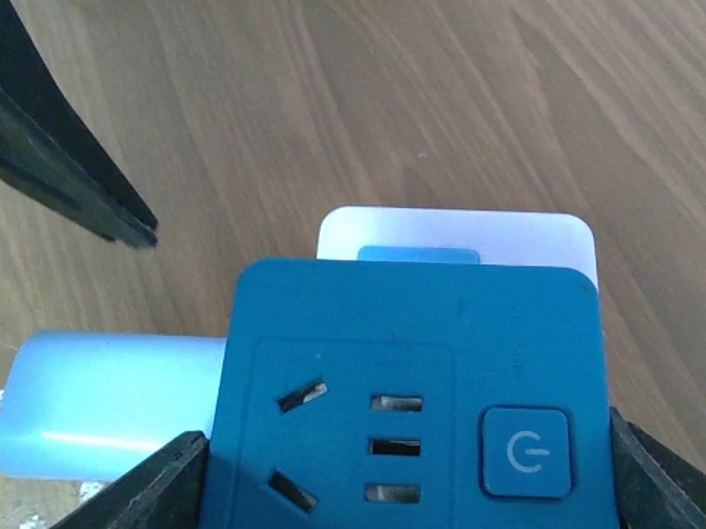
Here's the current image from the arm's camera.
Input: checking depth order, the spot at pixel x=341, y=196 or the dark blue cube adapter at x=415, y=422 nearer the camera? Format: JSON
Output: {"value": "dark blue cube adapter at x=415, y=422"}
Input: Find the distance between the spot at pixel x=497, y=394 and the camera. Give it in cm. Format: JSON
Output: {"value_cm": 8}
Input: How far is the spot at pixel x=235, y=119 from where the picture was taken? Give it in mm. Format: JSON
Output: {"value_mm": 223}
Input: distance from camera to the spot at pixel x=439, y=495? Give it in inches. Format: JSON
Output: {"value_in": 3}
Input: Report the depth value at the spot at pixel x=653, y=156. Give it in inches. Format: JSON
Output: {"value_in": 8}
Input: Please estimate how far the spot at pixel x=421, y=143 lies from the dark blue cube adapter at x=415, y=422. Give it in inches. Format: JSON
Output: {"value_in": 6}
